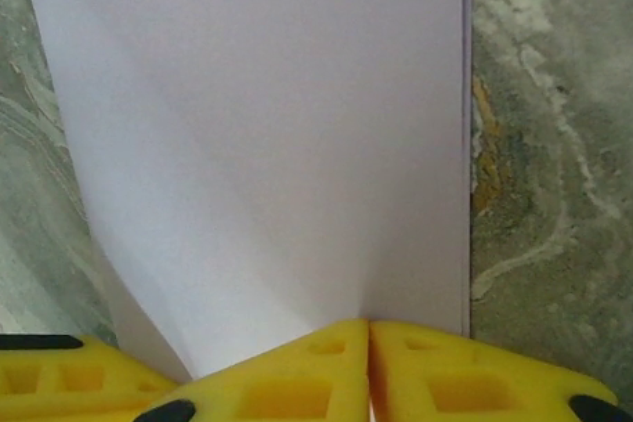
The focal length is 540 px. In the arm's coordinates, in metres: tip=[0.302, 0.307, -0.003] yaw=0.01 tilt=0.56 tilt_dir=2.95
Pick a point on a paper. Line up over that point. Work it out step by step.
Paper: pixel (254, 53)
Spot straight below the gripper: (386, 340)
Offset right in the image ~ -0.023 m
Offset up in the image ~ 0.049 m
Image right, in the arm's axes = (cos(yaw), sin(yaw)) = (cos(0.01), sin(0.01)) = (1.000, 0.010)
Image up, in the arm's axes = (-sin(yaw), cos(yaw)) = (-0.010, 1.000)
Move = offset right * image right + offset up * image up = -0.023 * (1.000, 0.010) + 0.049 * (-0.010, 1.000) = (-0.023, 0.049) m
New position = tip + move = (0.302, 0.307) + (-0.023, 0.049) = (0.279, 0.356) m
Distance to move = sqrt((-0.023)**2 + 0.049**2) = 0.054 m
Lined up already (within 0.02 m)? 0.054 >= 0.02, so no
